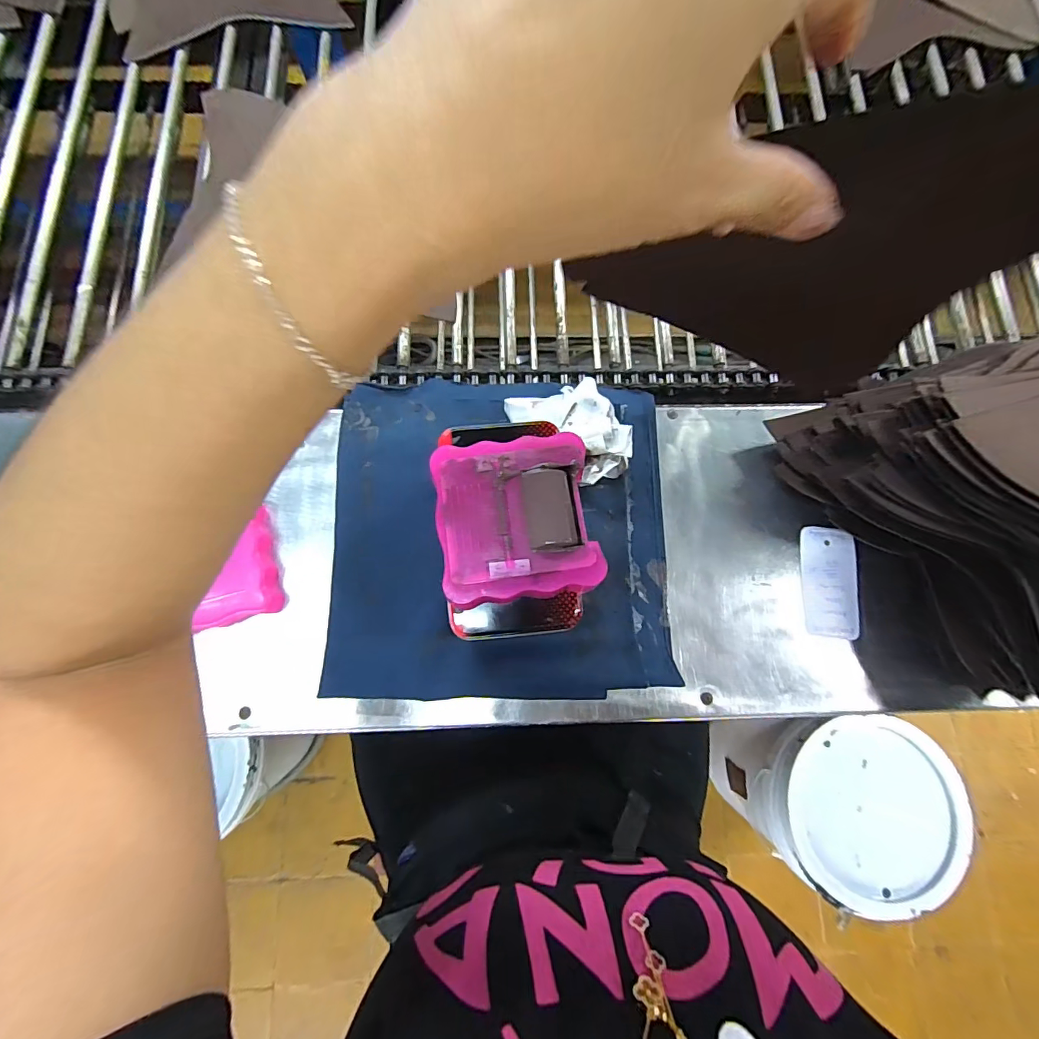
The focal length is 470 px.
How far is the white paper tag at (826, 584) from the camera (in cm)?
44.4
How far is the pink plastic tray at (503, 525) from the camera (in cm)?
31.3
